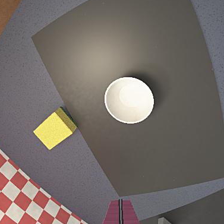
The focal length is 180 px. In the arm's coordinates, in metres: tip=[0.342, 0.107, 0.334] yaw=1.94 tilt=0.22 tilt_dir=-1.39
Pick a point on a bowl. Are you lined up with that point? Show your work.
Bowl: pixel (129, 100)
Spot straight below the gripper: (150, 75)
Offset right in the picture ≈ -0.045 m
Offset up in the picture ≈ -0.058 m
Picture right, in the arm's axes = (cos(yaw), sin(yaw)) = (cos(1.94), sin(1.94)) = (-0.361, 0.933)
Picture up, in the arm's axes = (-sin(yaw), cos(yaw)) = (-0.933, -0.361)
Move = offset right × picture right + offset up × picture up = -0.045 × (-0.361, 0.933) + (-0.058) × (-0.933, -0.361) = (0.070, -0.021) m
Target = tip + move = (0.342, 0.107) + (0.070, -0.021) = (0.412, 0.086) m
Distance to move = √(0.070² + (-0.021)²) = 0.073 m
Lined up (within 0.02 m)? 0.073 ≥ 0.02, so no
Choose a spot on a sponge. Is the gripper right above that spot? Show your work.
Sponge: pixel (56, 128)
Spot straight below the gripper: (150, 75)
Offset right in the picture ≈ -0.227 m
Offset up in the picture ≈ -0.131 m
Picture right, in the arm's axes = (cos(yaw), sin(yaw)) = (cos(1.94), sin(1.94)) = (-0.361, 0.933)
Picture up, in the arm's axes = (-sin(yaw), cos(yaw)) = (-0.933, -0.361)
Move = offset right × picture right + offset up × picture up = -0.227 × (-0.361, 0.933) + (-0.131) × (-0.933, -0.361) = (0.204, -0.165) m
Target = tip + move = (0.342, 0.107) + (0.204, -0.165) = (0.546, -0.058) m
Distance to move = √(0.204² + (-0.165)²) = 0.262 m
Lined up (within 0.02 m)? 0.262 ≥ 0.02, so no
